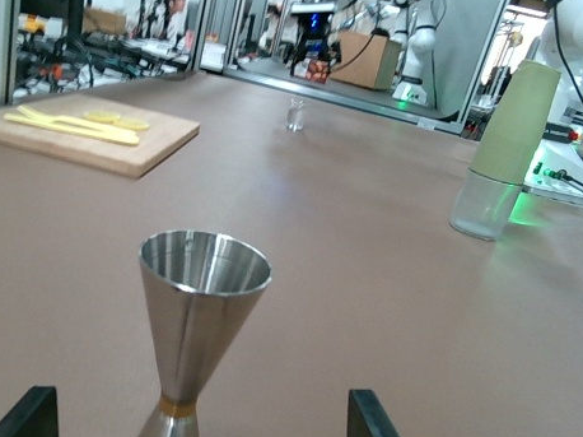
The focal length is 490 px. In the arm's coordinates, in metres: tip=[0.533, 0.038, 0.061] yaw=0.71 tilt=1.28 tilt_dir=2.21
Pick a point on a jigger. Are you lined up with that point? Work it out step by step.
Jigger: at (204, 279)
Where the gripper would land if it went straight down: below the picture
Error right in the picture: about -0.007 m
Error up in the picture: about 0.035 m
Picture right, in the arm's axes = (cos(yaw), sin(yaw)) = (cos(0.71), sin(0.71)) = (0.758, 0.652)
Picture up, in the arm's axes = (-sin(yaw), cos(yaw)) = (-0.652, 0.758)
Move = error right * picture right + error up * picture up = -0.007 * (0.758, 0.652) + 0.035 * (-0.652, 0.758) = (-0.028, 0.022) m
Goal = tip + move = (0.533, 0.038) + (-0.028, 0.022) = (0.505, 0.060) m
Length of the move = sqrt((-0.028)^2 + 0.022^2) = 0.036 m
Lined up (within 0.02 m)? 0.036 >= 0.02, so no
